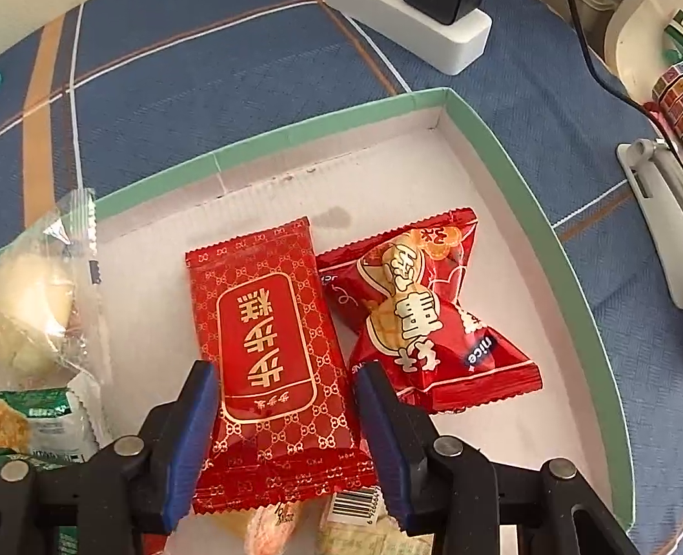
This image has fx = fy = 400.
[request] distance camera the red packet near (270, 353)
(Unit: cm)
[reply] Its depth is about 13.5 centimeters.
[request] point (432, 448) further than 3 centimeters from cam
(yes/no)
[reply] Yes
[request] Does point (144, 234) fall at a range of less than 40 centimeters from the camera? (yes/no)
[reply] Yes
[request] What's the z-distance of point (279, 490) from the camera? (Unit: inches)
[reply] About 4.4 inches.
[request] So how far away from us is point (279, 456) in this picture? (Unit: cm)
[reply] Approximately 11.3 centimeters.
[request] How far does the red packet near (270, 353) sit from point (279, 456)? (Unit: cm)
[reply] That's roughly 3.6 centimeters.
